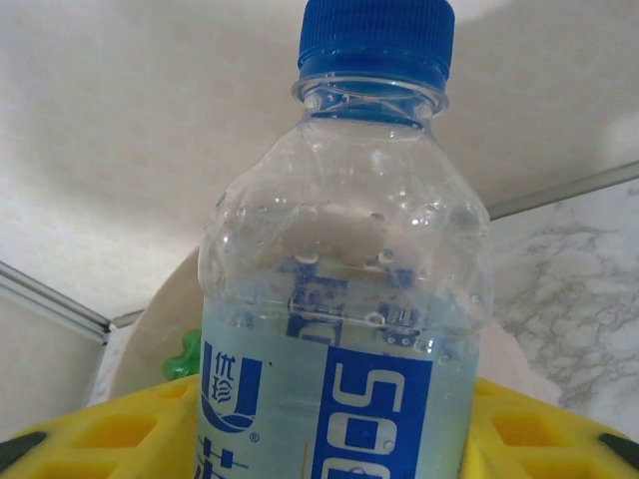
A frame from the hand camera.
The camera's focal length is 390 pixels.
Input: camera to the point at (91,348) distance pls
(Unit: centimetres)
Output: Roughly 84.7 centimetres
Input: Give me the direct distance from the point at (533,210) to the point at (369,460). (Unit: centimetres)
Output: Roughly 59.5 centimetres
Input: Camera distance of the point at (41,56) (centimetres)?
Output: Roughly 40.8 centimetres
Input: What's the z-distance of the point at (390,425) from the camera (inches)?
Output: Roughly 2.4 inches
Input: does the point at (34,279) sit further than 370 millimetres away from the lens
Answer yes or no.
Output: Yes
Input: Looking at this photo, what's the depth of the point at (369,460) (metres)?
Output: Roughly 0.061 metres
